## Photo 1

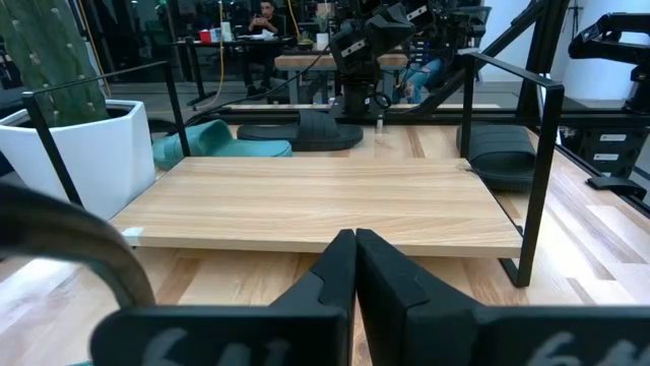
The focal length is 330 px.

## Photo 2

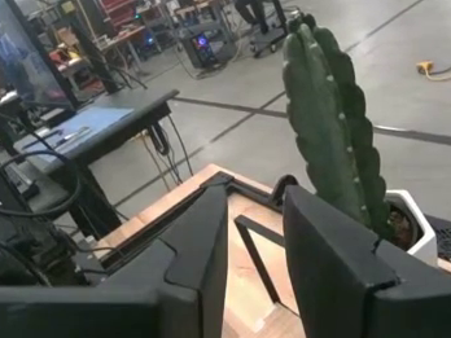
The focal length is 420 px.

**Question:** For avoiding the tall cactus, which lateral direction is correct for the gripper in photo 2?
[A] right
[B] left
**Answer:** B

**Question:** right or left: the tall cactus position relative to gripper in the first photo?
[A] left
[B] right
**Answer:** A

